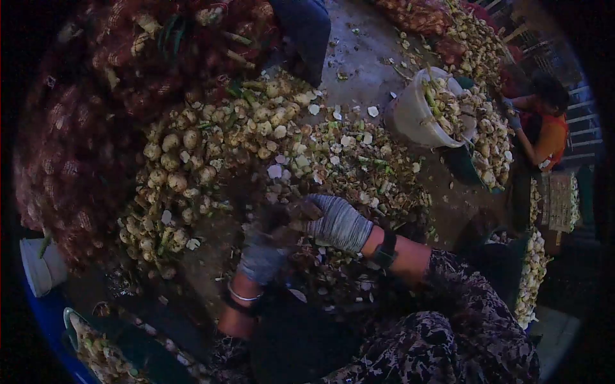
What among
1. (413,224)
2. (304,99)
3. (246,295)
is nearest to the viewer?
(246,295)

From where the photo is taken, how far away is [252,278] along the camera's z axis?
28.1 cm

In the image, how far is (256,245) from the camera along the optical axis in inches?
11.78

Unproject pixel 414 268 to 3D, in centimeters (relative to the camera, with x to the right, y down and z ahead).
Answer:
(16.3, 11.2, 25.9)

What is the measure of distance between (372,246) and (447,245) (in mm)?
696

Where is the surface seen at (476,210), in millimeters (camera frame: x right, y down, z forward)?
(893, 77, 762)

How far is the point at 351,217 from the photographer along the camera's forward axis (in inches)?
11.75

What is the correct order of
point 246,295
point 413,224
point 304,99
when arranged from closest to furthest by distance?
point 246,295 < point 304,99 < point 413,224

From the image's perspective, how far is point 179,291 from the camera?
510 mm

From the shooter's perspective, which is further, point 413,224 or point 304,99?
point 413,224

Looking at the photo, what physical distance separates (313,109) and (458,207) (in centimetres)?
76.6

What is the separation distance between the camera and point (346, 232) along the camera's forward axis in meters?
0.290

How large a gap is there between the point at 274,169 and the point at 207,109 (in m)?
0.276

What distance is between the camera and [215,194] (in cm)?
53.9

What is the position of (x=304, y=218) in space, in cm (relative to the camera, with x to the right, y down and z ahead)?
(-0.7, 3.6, 31.3)

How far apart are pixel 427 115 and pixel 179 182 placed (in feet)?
2.191

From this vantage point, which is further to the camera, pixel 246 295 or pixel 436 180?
pixel 436 180

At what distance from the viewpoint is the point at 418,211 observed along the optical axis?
2.102 ft

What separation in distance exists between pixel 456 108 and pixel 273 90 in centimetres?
54.8

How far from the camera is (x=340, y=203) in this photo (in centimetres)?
30.9

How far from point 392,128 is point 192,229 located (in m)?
0.738

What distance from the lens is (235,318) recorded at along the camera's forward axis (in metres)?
0.268
